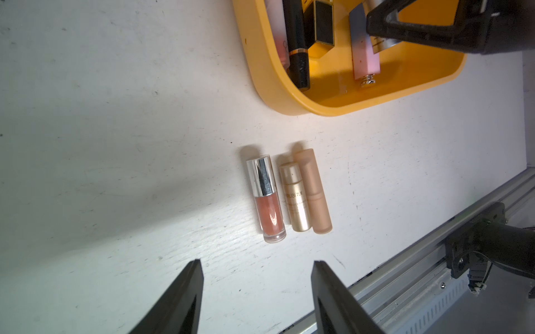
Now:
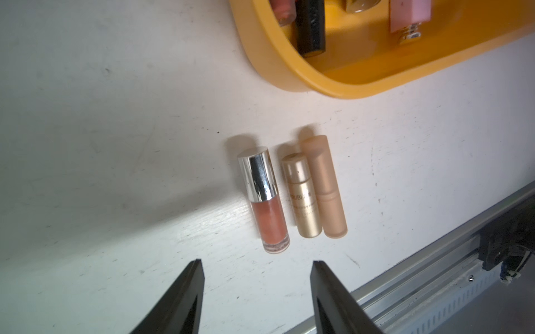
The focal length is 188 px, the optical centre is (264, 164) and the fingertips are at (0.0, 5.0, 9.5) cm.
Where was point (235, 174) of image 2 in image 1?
[243, 176]
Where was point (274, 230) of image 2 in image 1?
[273, 222]
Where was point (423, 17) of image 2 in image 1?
[375, 70]
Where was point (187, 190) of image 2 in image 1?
[204, 186]
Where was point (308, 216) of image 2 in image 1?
[300, 211]
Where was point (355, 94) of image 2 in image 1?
[333, 113]
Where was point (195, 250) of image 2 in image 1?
[207, 241]
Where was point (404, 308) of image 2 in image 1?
[388, 313]
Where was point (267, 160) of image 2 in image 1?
[268, 164]
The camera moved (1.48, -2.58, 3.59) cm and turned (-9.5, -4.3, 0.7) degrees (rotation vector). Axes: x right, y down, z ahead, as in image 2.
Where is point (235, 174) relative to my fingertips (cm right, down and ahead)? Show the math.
Match in image 1: (243, 176)
Lens distortion: small
With the camera's turn undone = (243, 176) rotated by (9.5, 4.3, -0.7) degrees = (257, 145)
Disparity in y = 145 - 174 = -29 px
Pixels from centre = 145 - 164 = -19 px
Depth = (focal length · move down - pixels from centre · move ahead) / disparity = (188 · (-2.58) - (-19) · 3.59) / (-29) = (-485.04 - (-68.21)) / (-29) = -416.83 / (-29) = 14.4 cm
Right of the camera = (x - centre x) · depth / focal length = (235 - 264) · 14.4 / 188 = -2.2 cm
Down from the camera = (y - centre y) · depth / focal length = (174 - 164) · 14.4 / 188 = 0.8 cm
Offset = (right, down, depth) - fingertips = (-2.2, 0.8, 14.4) - (0.0, 5.0, 9.5) = (-2.2, -4.2, 4.9) cm
Between the fingers? no
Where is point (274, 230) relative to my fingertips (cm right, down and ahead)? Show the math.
Match in image 1: (273, 222)
Lens distortion: small
With the camera's turn undone = (273, 222) rotated by (9.5, 4.3, -0.7) degrees = (287, 189)
Disparity in y = 189 - 230 = -41 px
Pixels from centre = 189 - 164 = 25 px
Depth = (focal length · move down - pixels from centre · move ahead) / disparity = (188 · (-2.58) - 25 · 3.59) / (-41) = (-485.04 - 89.75) / (-41) = -574.79 / (-41) = 14.0 cm
Right of the camera ≈ 0.8 cm
Down from the camera ≈ 4.6 cm
Offset = (right, down, depth) - fingertips = (0.8, 4.6, 14.0) - (0.0, 5.0, 9.5) = (0.8, -0.4, 4.5) cm
Between the fingers? no
